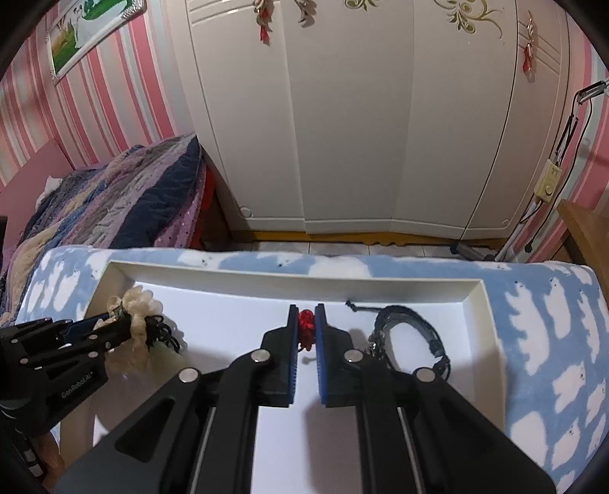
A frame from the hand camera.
Give the depth of the point at <276, 293> relative to the camera. Report lengths in centimetres.
Roughly 17.1 cm.
Tell me the distance from the viewpoint to the point at <457, 75>. Report lengths in centimetres.
Roughly 48.2 cm.
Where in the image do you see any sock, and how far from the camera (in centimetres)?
I can't spot any sock.
Find a red knotted charm and give the pixel.
<306, 328>
